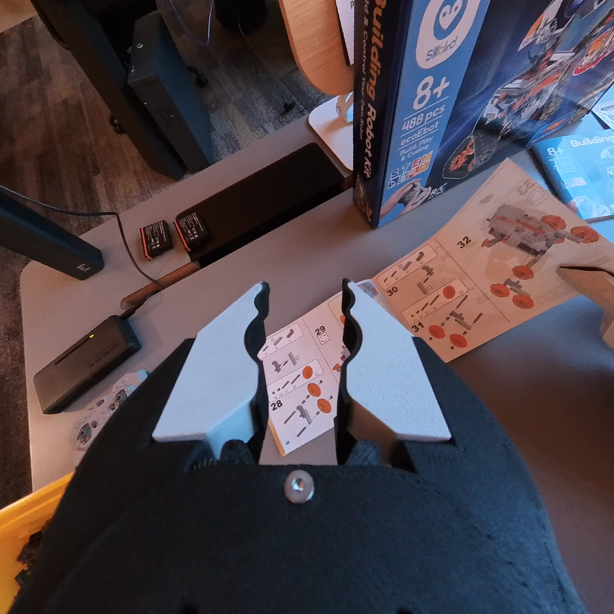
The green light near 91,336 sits 0.33 m from the camera.
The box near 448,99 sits 0.21 m from the camera.
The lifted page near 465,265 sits 0.28 m from the camera.
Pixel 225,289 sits 0.35 m from the camera.
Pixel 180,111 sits 1.18 m from the camera.
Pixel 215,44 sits 1.85 m from the camera.
